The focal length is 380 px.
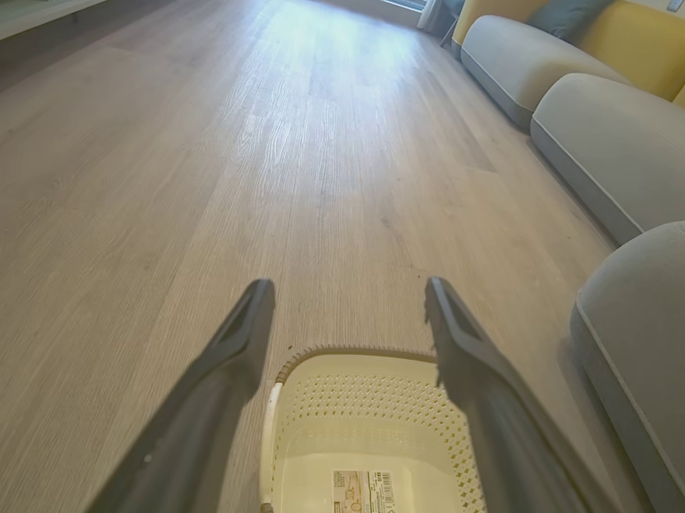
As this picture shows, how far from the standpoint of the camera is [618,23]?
6.332ft

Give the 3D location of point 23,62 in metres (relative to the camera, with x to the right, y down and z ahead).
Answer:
(-0.977, -0.595, 1.143)

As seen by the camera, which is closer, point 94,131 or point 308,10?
point 94,131

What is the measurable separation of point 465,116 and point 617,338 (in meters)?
1.45

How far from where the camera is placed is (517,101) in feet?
5.90

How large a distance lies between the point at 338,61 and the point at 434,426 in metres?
1.88

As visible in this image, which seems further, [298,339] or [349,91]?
[349,91]

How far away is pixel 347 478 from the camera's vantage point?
0.51 meters

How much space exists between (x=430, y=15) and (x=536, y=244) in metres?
3.04

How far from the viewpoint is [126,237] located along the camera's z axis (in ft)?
2.45

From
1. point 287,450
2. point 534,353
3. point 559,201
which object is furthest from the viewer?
point 559,201

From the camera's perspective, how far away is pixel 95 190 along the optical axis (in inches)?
32.19

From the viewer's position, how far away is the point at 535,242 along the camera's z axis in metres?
1.09

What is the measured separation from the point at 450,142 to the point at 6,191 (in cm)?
137.2

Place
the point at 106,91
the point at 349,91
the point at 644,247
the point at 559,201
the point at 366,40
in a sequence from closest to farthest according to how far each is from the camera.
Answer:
the point at 644,247 < the point at 106,91 < the point at 559,201 < the point at 349,91 < the point at 366,40

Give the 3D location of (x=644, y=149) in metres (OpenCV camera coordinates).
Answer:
(0.914, -0.323, 1.077)

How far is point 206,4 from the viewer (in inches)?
83.22

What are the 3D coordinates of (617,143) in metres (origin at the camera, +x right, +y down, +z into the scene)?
(0.905, -0.373, 1.182)

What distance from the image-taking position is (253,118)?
4.029ft

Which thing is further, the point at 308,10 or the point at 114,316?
the point at 308,10

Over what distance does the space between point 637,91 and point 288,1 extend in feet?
8.01

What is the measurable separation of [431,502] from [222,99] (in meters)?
1.28

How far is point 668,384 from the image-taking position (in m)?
0.52
